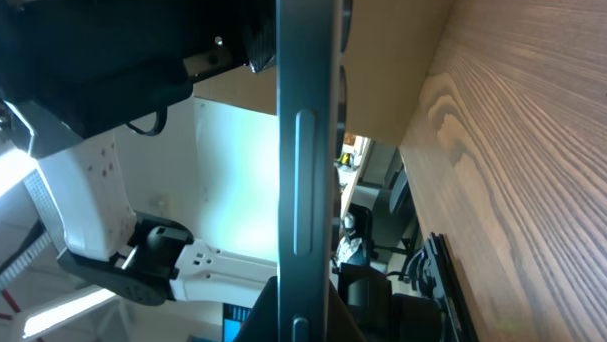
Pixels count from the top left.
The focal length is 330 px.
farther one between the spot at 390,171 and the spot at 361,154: The spot at 390,171.
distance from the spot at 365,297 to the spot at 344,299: 2.5 cm.
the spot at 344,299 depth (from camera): 37.7 cm.
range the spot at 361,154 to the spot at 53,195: 190.7 cm.
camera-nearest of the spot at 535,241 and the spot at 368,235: The spot at 535,241.
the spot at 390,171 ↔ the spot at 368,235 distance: 56.0 cm.
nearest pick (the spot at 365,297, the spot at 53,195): The spot at 53,195.
